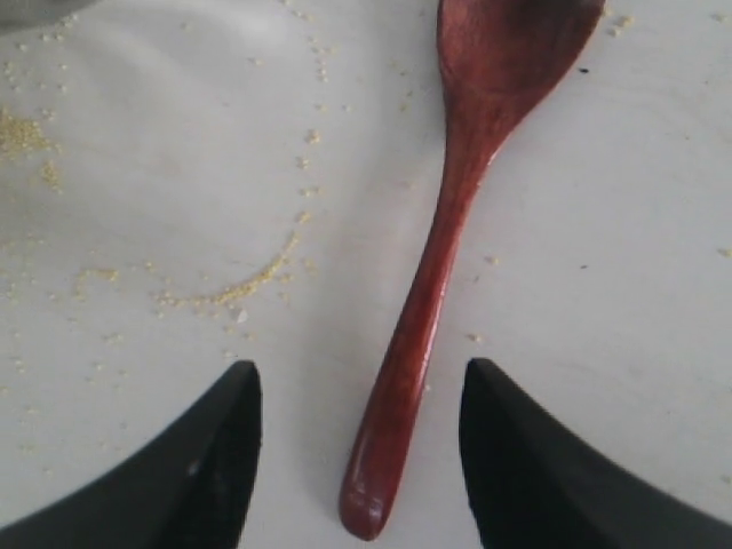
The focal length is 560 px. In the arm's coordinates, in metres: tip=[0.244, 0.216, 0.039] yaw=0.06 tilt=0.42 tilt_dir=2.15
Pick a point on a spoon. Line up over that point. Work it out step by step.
Spoon: at (504, 50)
Spot straight below the gripper: (389, 365)
Error right in the image ≈ 0.030 m
Error up in the image ≈ 0.087 m
Image right, in the arm's axes = (cos(yaw), sin(yaw)) = (cos(0.06), sin(0.06)) = (0.998, 0.060)
Image up, in the arm's axes = (-sin(yaw), cos(yaw)) = (-0.060, 0.998)
Move = error right × image right + error up × image up = 0.030 × (0.998, 0.060) + 0.087 × (-0.060, 0.998) = (0.025, 0.089) m
Target = tip + move = (0.244, 0.216) + (0.025, 0.089) = (0.269, 0.305) m
Distance to move = √(0.025² + 0.089²) = 0.092 m
Already lined up (within 0.02 m)? 0.092 ≥ 0.02, so no
